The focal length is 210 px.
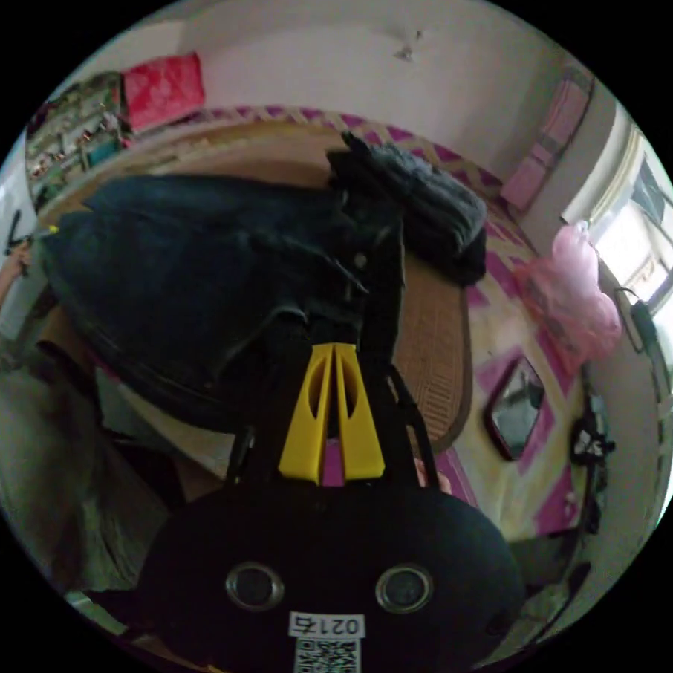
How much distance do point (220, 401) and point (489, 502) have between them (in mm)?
363

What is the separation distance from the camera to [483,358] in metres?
0.305

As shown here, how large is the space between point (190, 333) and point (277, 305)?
0.105 metres

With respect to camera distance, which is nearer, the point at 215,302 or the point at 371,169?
the point at 215,302

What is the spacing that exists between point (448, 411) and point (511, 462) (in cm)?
15.4

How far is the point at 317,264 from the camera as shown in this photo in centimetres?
27.2

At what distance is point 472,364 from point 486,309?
0.162 metres

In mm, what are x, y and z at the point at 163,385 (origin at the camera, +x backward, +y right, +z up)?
(-172, -180, -49)

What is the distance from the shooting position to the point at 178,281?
235 millimetres

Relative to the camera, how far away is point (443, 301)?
35.1cm

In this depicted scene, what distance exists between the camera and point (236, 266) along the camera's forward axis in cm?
25.9

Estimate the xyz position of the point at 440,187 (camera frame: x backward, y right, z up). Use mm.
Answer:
(-382, 235, 341)

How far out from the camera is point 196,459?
17.5 centimetres

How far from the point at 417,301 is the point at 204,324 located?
312 mm

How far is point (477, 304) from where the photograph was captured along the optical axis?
374 millimetres

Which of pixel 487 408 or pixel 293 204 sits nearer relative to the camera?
pixel 487 408

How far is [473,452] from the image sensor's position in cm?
22.4

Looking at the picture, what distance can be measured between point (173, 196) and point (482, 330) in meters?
0.741

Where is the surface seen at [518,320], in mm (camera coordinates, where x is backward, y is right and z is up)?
(-388, 424, 43)

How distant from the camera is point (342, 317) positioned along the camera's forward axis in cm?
24.5

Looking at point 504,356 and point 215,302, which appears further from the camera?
point 504,356
